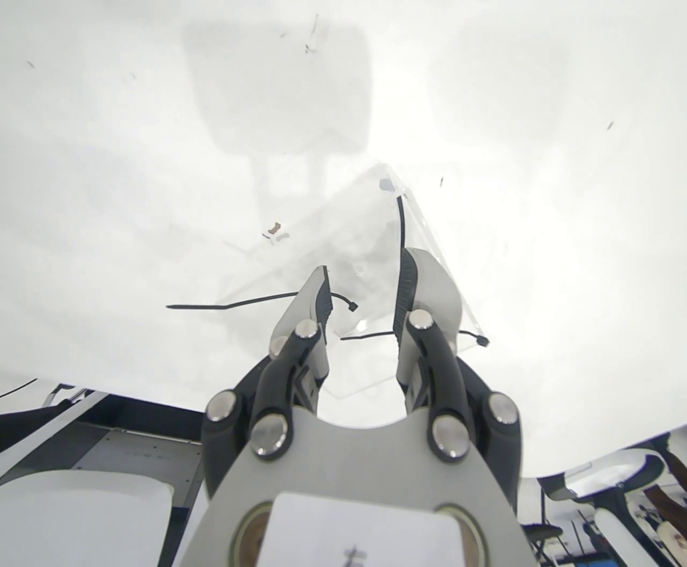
Report the depth value at the spot at pixel x=498, y=137. In m, please.
0.110 metres.
Q: distance between the spot at pixel x=498, y=137 and the spot at pixel x=330, y=167 (m)?
0.080 metres.
How far is the spot at pixel x=320, y=350 to the spot at pixel x=97, y=82 (m)?
0.134 metres.
How far is the spot at pixel x=614, y=499 from where the picture was taken (m)?
1.511 metres.
what depth is the spot at pixel x=320, y=350 at
In m, please.
0.083 metres.
which one closer to camera, the spot at pixel x=97, y=82 or the spot at pixel x=375, y=405?
The spot at pixel x=97, y=82.
Is the spot at pixel x=257, y=102 in excess of 0.21 metres from the lens?
Nope.
Quick sanity check: the spot at pixel x=330, y=167 more than 0.16 metres out from the camera?
Nope.
